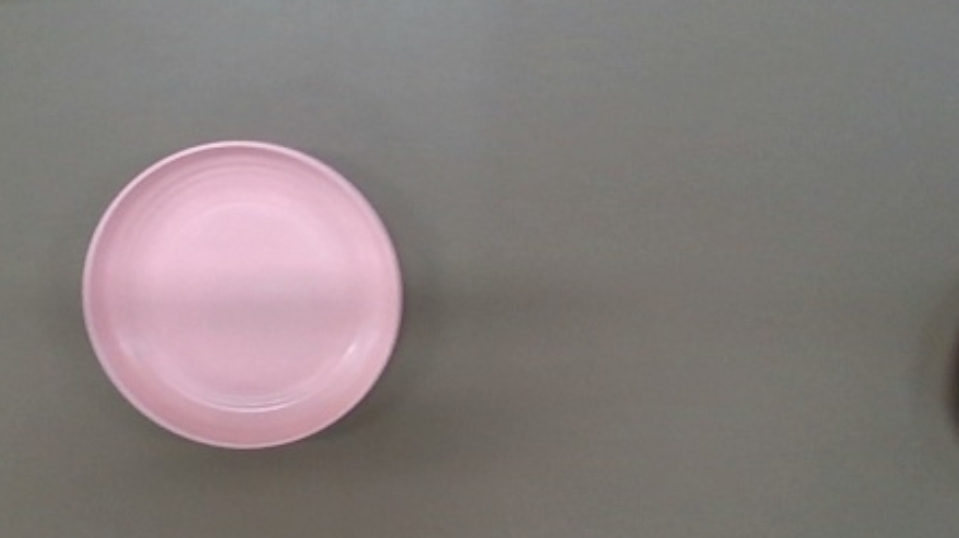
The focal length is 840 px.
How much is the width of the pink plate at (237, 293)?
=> approximately 19.6 centimeters
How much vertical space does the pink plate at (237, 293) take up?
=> approximately 2.0 centimeters
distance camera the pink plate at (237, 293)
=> approximately 54.7 centimeters
